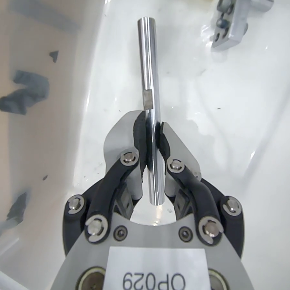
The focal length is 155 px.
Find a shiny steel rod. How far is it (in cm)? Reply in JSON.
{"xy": [148, 59], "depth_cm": 11.1}
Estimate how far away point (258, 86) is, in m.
0.13
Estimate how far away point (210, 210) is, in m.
0.07
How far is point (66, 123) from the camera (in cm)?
14.5
